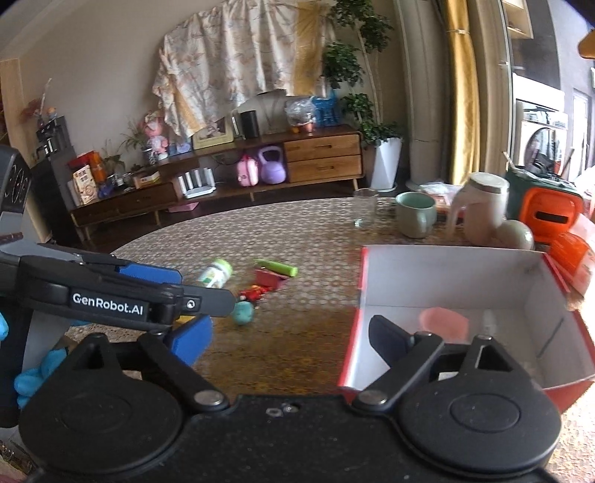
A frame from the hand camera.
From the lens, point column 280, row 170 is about 182.2 cm away.
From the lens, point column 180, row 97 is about 168.4 cm away.
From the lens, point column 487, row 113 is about 122.2 cm away.
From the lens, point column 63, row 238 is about 209.6 cm away.
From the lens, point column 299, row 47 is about 153.6 cm away.
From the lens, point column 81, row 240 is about 210.6 cm away.
